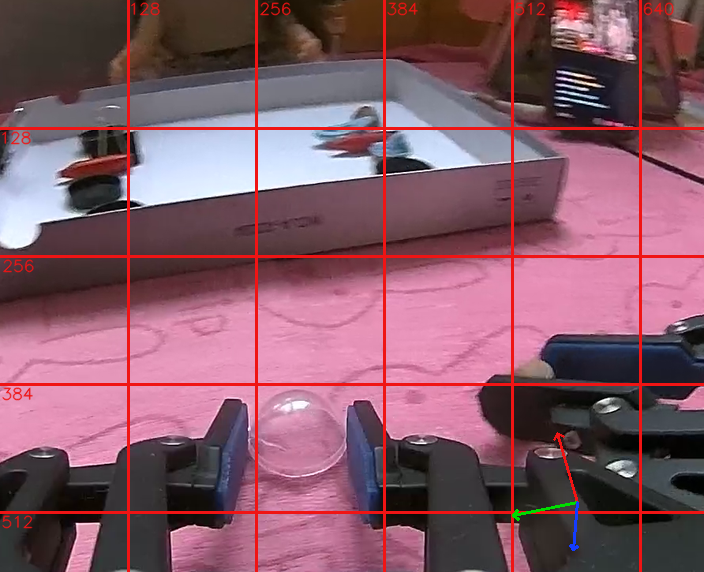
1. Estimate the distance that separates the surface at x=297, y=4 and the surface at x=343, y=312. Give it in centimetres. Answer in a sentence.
The distance of the surface at x=297, y=4 from the surface at x=343, y=312 is about 37.1 cm.
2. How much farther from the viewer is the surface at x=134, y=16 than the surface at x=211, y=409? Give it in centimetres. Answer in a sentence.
Along the optical axis, the surface at x=134, y=16 lies beyond the surface at x=211, y=409 by 30.7 cm.
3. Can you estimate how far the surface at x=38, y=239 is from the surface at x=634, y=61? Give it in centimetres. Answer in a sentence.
Between the surface at x=634, y=61 and the surface at x=38, y=239, the distance is 43.0 cm.
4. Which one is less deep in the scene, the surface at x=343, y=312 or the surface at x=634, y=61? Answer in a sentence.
Measured from the camera, the closer of the surface at x=343, y=312 and the surface at x=634, y=61 is the surface at x=343, y=312.
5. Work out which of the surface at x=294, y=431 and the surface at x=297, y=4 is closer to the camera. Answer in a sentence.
Of the surface at x=294, y=431 and the surface at x=297, y=4, the camera is closer to the surface at x=294, y=431.
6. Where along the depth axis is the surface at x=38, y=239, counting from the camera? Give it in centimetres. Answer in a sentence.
The depth of the surface at x=38, y=239 is 21.5 cm.
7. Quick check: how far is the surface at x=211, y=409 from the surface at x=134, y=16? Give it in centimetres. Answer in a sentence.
In the real scene, the surface at x=211, y=409 and the surface at x=134, y=16 are separated by 45.6 cm, point to point.
